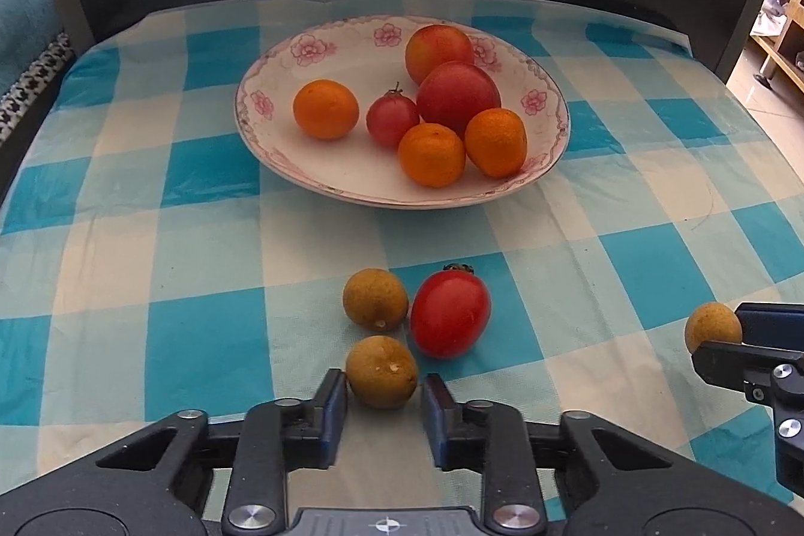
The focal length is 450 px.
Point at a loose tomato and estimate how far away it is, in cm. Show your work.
Pixel: (450, 314)
Endpoints: (416, 345), (481, 280)
Apparent size = √((481 − 416)² + (345 − 280)²) = 92 px
Physical size ≈ 3.6 cm
Distance = focal length × physical size ÷ apparent size = 450 × 3.6 ÷ 92 = 17.6 cm
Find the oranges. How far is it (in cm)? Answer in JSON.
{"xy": [326, 109], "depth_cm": 22.1}
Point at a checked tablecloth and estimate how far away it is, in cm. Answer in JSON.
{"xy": [161, 247], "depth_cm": 20.5}
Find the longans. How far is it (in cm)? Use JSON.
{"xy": [381, 380], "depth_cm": 15.5}
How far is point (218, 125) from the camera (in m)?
0.258
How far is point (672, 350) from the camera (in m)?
0.181
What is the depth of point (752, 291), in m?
0.195
